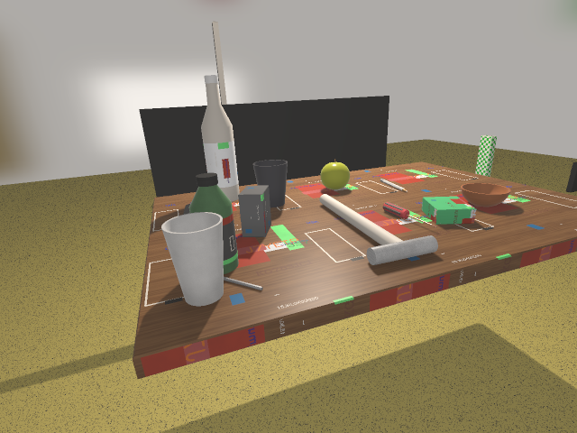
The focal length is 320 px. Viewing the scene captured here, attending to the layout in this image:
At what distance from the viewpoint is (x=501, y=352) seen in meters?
1.136

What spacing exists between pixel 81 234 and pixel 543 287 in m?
2.916

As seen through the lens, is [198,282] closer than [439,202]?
Yes

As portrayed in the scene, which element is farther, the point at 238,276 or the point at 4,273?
the point at 4,273

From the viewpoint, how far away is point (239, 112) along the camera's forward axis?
3.678 ft

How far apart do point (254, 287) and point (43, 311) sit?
1.579m

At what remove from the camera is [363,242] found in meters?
0.557

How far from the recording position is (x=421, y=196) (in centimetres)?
78.7

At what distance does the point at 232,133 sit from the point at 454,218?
532mm

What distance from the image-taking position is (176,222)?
41.2 cm

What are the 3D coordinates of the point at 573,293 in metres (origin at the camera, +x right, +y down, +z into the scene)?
(1.282, 0.346, 1.433)

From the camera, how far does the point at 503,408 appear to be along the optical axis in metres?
0.937

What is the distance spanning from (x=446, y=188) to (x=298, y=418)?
775 mm

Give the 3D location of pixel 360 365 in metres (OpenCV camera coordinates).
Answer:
(0.250, 0.520, 1.110)

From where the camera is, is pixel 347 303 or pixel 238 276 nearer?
pixel 347 303

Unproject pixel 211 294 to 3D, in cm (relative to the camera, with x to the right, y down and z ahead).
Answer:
(-9.8, 9.9, 40.4)

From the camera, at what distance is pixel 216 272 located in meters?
0.399

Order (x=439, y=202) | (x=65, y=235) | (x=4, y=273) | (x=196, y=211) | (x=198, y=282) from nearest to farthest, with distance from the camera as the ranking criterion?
(x=198, y=282) < (x=196, y=211) < (x=439, y=202) < (x=4, y=273) < (x=65, y=235)

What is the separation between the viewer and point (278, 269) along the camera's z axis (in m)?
0.483

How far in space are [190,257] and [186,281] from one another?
38 mm

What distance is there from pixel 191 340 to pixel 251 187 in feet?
1.102

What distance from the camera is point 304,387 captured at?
1038 millimetres

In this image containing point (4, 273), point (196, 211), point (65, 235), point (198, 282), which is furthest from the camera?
point (65, 235)
